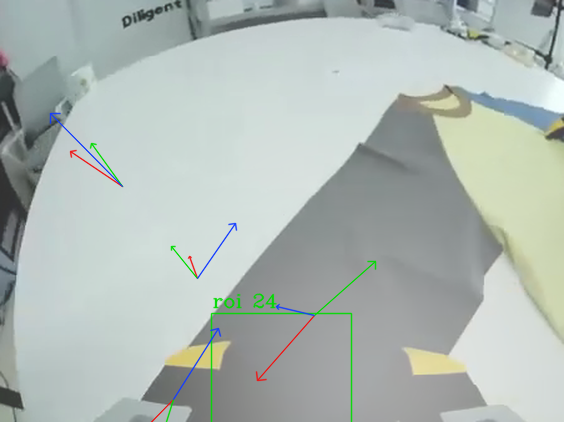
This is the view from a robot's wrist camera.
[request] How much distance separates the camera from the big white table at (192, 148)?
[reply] 0.252 meters
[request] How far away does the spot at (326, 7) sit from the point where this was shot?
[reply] 1.589 meters
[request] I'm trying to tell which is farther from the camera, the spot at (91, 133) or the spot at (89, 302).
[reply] the spot at (91, 133)
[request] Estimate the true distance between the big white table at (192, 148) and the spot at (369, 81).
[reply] 0.263 meters
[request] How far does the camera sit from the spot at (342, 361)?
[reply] 0.113 meters
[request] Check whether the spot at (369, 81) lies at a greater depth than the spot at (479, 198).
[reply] yes
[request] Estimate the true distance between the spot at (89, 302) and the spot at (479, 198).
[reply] 0.321 meters
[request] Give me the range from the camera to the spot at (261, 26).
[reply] 0.739 meters
